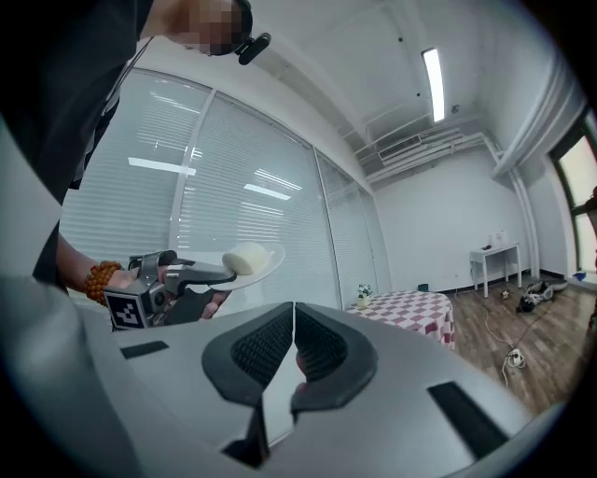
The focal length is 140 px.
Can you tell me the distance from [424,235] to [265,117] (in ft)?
10.953

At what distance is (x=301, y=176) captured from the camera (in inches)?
44.85

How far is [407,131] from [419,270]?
2850 mm

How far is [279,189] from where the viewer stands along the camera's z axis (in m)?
0.921

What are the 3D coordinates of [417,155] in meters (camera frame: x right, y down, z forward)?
(2.378, -1.608, 2.070)

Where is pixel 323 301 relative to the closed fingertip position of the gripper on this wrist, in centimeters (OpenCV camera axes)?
(19.1, 41.9, 85.6)

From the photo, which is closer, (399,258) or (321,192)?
(321,192)

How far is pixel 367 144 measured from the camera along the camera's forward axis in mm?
2538

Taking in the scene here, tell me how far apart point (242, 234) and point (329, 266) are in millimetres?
740

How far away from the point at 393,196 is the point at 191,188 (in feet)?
11.796

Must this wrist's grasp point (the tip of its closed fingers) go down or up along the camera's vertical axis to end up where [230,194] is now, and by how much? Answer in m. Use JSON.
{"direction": "up", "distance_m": 0.267}

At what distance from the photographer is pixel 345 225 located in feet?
4.910

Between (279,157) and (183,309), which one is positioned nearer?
(183,309)

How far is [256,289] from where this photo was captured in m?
0.646

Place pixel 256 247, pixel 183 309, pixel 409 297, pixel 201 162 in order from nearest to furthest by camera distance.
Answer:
1. pixel 183 309
2. pixel 256 247
3. pixel 201 162
4. pixel 409 297

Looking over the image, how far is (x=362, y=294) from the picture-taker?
1081 mm

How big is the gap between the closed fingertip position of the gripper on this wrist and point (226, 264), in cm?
17.5

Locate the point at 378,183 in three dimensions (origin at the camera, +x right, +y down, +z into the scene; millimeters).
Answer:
(1987, -1305, 3093)

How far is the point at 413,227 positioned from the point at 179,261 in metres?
3.501

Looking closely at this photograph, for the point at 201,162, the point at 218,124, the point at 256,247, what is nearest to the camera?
the point at 256,247

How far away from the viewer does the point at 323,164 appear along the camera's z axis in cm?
150.2

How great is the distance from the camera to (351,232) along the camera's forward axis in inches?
61.27

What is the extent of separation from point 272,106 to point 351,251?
1703 mm

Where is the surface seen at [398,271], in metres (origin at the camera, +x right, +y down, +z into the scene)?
(2.149, 0.747, 2.585)

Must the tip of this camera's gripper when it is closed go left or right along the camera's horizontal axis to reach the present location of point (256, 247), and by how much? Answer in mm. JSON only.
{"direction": "left", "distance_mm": 69}

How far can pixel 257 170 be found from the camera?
0.831 m

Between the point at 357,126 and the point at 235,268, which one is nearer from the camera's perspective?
the point at 235,268
